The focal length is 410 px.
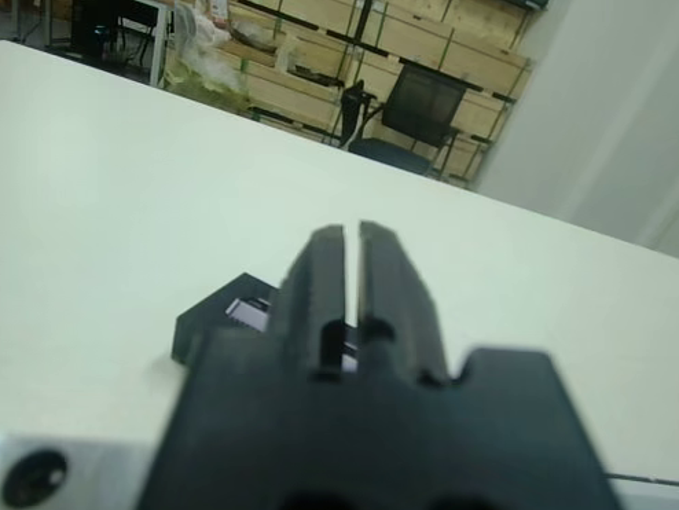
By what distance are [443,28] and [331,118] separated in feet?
2.77

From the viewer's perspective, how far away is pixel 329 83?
101.36 inches

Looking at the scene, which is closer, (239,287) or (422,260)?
(239,287)

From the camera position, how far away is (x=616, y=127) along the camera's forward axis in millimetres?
2386

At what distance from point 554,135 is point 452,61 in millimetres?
770

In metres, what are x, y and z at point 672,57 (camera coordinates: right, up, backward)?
(1.853, 1.103, -2.206)

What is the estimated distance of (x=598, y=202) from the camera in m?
2.57

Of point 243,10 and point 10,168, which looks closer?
point 10,168

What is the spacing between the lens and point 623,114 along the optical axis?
2.36 meters

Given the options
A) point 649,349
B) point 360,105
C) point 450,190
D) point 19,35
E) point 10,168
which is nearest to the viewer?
point 10,168

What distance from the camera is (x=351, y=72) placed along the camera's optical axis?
2605 millimetres

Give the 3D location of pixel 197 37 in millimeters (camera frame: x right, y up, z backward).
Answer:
(-756, 1156, -2202)

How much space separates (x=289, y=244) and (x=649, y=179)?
2.95 metres

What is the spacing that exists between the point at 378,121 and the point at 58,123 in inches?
92.30

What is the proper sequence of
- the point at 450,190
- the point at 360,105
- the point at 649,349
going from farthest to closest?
the point at 360,105, the point at 450,190, the point at 649,349

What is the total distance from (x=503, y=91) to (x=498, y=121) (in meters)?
0.18

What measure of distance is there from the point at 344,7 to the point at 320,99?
1.967ft

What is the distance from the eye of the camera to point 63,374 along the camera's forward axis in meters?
0.17

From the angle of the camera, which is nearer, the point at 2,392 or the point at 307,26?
the point at 2,392

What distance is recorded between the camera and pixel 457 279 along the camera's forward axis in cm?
36.0

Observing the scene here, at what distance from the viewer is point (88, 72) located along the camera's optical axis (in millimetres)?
574

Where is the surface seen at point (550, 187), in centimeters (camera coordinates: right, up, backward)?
(135.0, 43.1, -257.6)

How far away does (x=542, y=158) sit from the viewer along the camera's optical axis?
252.1cm
